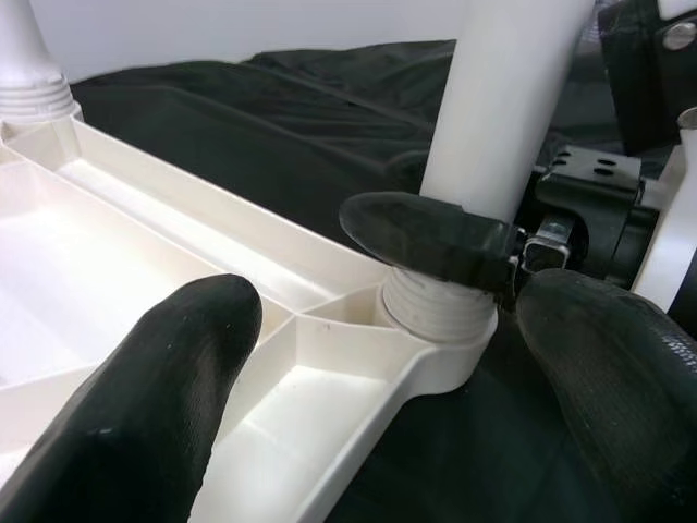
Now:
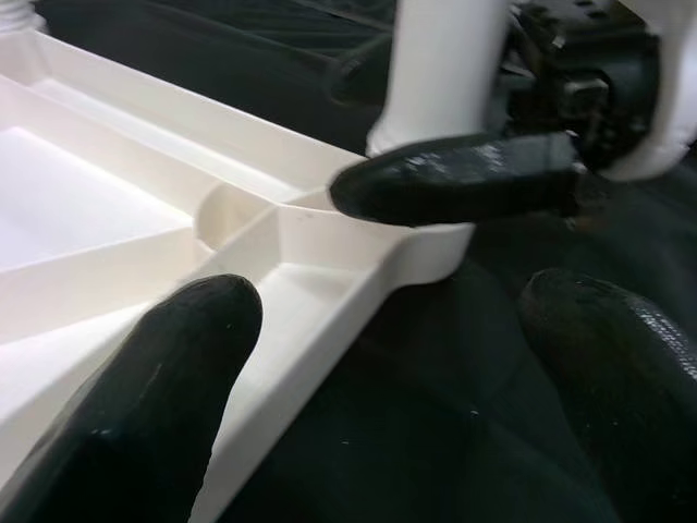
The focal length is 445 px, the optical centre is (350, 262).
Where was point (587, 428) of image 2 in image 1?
on the gripper
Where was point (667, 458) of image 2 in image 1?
on the gripper
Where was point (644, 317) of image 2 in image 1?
on the gripper
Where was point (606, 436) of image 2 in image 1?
on the gripper
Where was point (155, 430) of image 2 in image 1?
on the gripper
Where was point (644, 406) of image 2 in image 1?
on the gripper
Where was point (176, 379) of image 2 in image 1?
on the gripper
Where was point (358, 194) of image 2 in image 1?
moved
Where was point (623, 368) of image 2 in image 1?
on the gripper
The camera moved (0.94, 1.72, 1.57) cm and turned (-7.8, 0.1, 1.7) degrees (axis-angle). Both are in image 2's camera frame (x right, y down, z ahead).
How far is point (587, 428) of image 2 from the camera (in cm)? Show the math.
In image 1: it moves with the camera, so can't triangulate
Depth ≈ 7.5 cm
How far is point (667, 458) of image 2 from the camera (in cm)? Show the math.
In image 1: it moves with the camera, so can't triangulate
Depth ≈ 5.9 cm
